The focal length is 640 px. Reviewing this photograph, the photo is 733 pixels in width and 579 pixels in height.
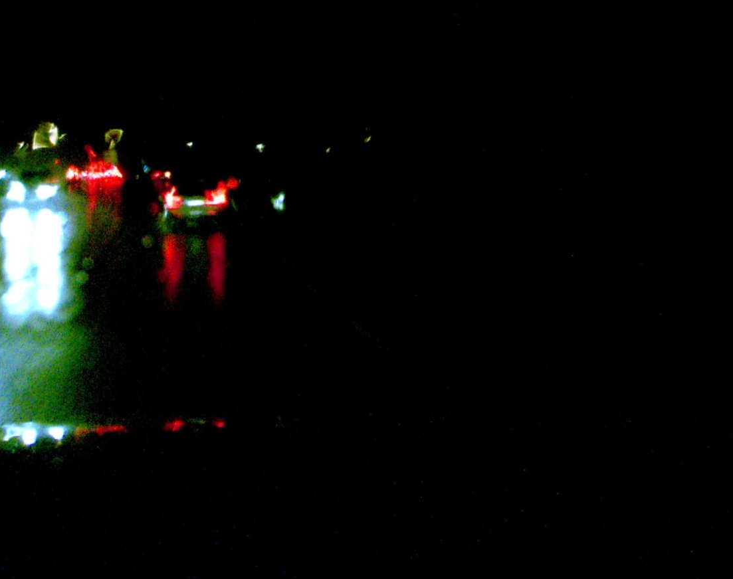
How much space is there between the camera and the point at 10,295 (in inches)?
306

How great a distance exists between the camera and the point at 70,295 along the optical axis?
797 cm

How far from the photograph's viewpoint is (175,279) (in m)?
17.5

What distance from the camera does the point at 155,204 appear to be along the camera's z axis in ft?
56.0

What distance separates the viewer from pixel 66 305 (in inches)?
284

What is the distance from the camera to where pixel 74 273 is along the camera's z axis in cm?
980

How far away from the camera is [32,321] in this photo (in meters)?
6.33

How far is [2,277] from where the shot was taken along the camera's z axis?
350 inches

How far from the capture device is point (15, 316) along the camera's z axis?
655 centimetres
